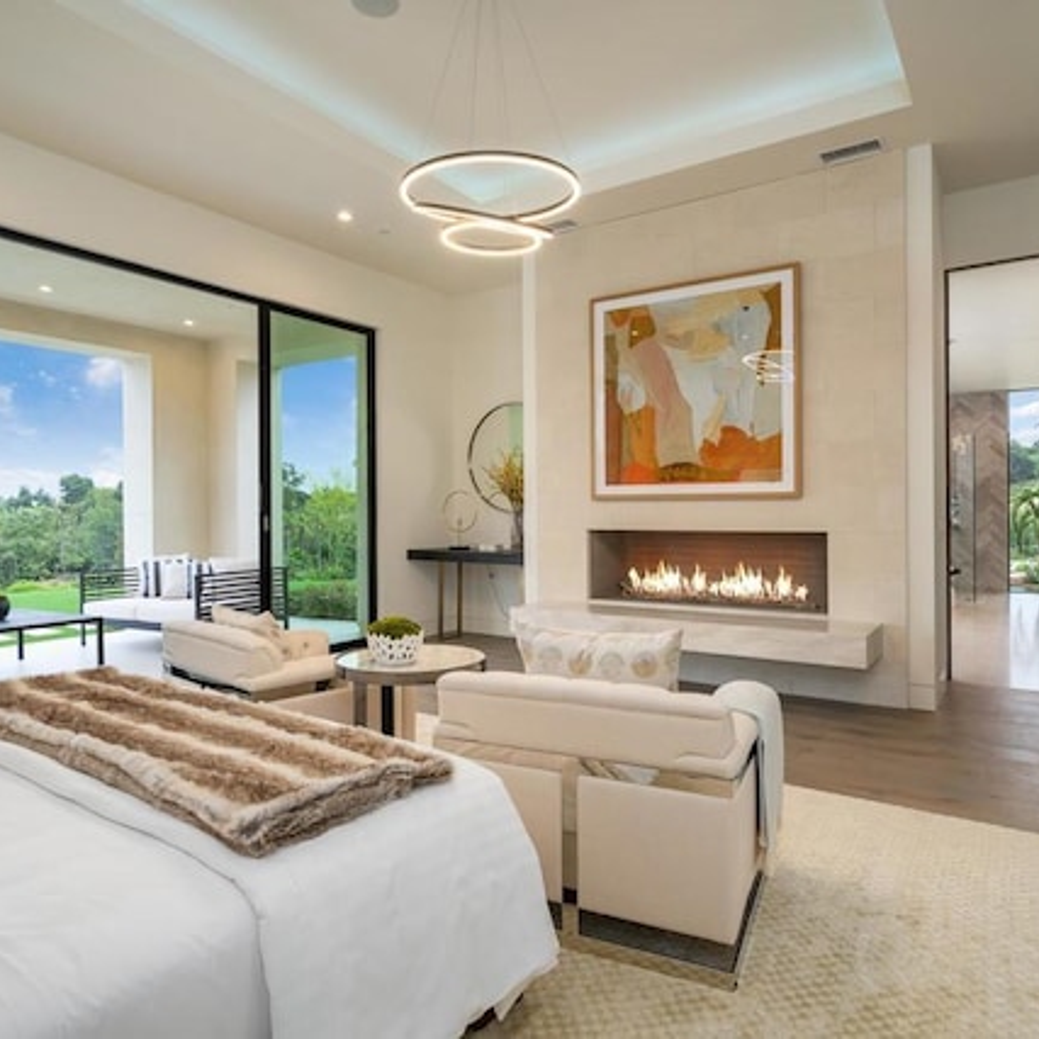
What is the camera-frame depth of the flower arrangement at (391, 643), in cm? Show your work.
Edge pixels: (366, 638), (423, 638)
Actual span parallel to the image plane ≈ 23.9 cm
Apparent span = 423 − 366 = 57 px
Focal length ≈ 790 px
Distance from the camera = focal length × actual span / apparent span = 790 × 23.9 / 57 = 331.2 cm
